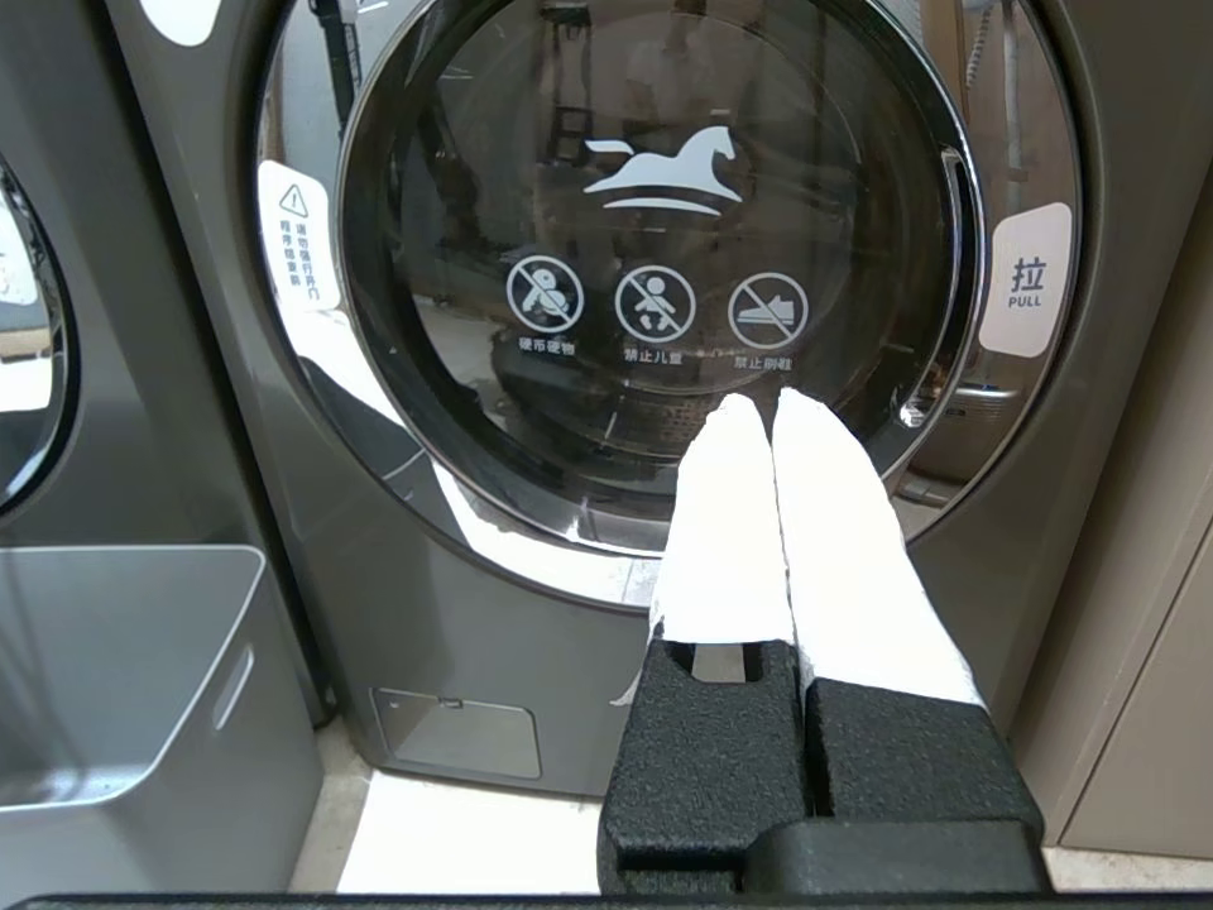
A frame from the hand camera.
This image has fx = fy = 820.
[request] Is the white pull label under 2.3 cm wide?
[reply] No
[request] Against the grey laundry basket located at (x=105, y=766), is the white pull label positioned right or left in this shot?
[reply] Right
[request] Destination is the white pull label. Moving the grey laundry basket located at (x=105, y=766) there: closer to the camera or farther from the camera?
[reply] Closer
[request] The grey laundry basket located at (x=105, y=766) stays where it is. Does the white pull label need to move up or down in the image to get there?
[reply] Down
